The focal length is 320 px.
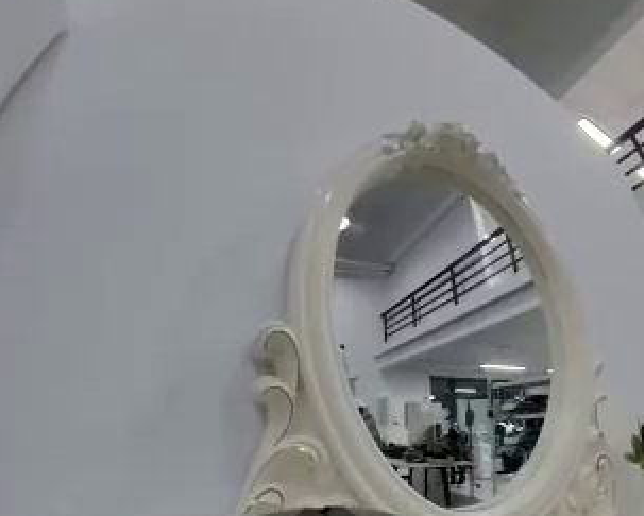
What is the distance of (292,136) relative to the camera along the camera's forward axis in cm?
55.3

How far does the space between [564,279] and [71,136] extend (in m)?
0.909

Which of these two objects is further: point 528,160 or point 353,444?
point 528,160

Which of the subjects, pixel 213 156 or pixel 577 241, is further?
pixel 577 241

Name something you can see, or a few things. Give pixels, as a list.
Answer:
- mirror (449, 366)

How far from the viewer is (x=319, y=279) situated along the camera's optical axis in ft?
1.311

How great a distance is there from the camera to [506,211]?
23.66 inches

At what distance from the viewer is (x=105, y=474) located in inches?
10.34

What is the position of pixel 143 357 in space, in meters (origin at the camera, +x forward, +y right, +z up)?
(0.337, -0.213, -0.110)

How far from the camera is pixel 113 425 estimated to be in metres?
0.292

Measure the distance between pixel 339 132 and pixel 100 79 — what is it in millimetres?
457

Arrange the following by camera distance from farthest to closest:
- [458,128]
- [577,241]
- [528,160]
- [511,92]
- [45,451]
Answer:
[511,92] → [528,160] → [577,241] → [458,128] → [45,451]

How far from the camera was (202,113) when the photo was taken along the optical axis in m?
0.534

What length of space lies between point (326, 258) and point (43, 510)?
0.471m

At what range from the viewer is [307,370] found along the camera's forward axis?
1.089 feet

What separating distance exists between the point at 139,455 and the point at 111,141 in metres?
0.468

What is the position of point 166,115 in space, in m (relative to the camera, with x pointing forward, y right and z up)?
(0.516, -0.255, 0.250)

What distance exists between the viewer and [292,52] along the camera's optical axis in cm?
68.4
